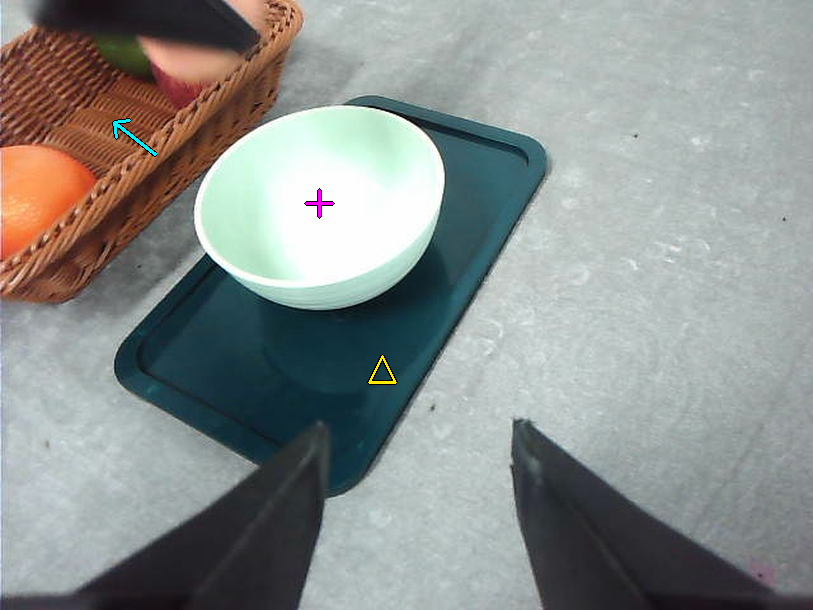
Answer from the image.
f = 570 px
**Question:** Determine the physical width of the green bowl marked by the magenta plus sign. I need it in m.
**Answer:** 0.129

